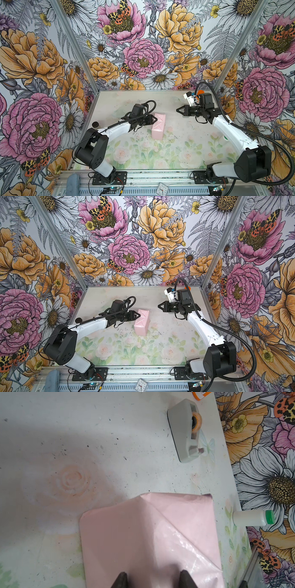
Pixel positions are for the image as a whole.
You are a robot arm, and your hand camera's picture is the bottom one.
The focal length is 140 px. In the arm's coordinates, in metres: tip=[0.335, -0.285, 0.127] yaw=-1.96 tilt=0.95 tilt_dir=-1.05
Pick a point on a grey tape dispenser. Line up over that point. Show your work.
Grey tape dispenser: pixel (184, 431)
Going straight down, the gripper lands at: (152, 581)
Gap right in the image ≈ 0.163 m
Gap up in the image ≈ 0.231 m
Image right, in the arm's axes = (cos(yaw), sin(yaw)) = (cos(-1.96), sin(-1.96)) = (-0.379, -0.925)
Image up, in the arm's axes = (-sin(yaw), cos(yaw)) = (0.925, -0.379)
Move = gap right × image right + gap up × image up = 0.163 × (-0.379, -0.925) + 0.231 × (0.925, -0.379) = (0.152, -0.238) m
Target = tip + move = (0.335, -0.285) + (0.152, -0.238) = (0.487, -0.523) m
Distance to move = √(0.152² + (-0.238)²) = 0.282 m
Lined up already (within 0.02 m)? 0.282 ≥ 0.02, so no
